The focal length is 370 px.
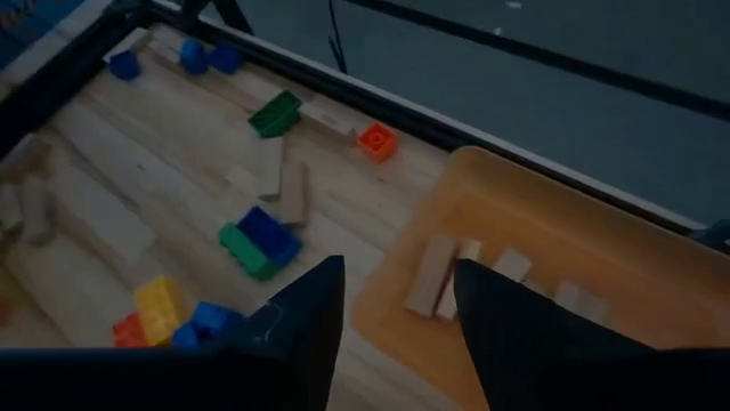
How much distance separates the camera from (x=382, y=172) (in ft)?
1.329

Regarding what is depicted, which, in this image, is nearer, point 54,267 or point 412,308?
point 412,308

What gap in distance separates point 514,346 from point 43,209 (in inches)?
22.79

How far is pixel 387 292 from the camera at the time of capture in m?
0.348

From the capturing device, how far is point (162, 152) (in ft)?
1.555

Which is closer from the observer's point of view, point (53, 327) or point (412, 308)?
point (412, 308)

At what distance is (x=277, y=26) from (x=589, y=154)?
1.550 m

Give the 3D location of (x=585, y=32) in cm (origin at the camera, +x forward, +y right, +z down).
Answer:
(148.6, 88.1, -70.8)

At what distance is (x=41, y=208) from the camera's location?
1.497 ft

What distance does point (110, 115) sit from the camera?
0.523 meters

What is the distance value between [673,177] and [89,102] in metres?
1.523

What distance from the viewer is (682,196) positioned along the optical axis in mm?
1138

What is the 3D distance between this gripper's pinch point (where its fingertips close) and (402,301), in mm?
243

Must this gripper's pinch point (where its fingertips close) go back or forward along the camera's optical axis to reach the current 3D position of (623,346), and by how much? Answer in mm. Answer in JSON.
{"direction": "back", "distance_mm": 50}

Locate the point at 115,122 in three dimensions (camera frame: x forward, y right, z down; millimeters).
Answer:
(513, -354, -118)

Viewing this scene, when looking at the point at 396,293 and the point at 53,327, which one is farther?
the point at 53,327

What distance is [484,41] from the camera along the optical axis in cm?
156.2

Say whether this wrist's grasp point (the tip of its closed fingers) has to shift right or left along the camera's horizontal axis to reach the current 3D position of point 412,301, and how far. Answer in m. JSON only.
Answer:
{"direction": "right", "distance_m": 0.028}

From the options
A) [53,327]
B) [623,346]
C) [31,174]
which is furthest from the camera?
[31,174]

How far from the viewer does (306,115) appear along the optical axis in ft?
1.406

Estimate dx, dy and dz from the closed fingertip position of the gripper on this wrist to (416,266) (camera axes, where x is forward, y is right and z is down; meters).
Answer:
(0.244, 0.036, 0.038)

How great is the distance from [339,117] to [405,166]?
107mm

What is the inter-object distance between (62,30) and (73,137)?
0.256 meters

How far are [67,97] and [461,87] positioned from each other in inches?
50.55

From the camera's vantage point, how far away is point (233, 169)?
44.2 centimetres

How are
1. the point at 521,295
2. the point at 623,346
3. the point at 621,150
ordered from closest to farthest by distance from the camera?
the point at 623,346 → the point at 521,295 → the point at 621,150

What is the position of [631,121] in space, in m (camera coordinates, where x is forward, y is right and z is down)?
(1.280, 0.918, -0.299)
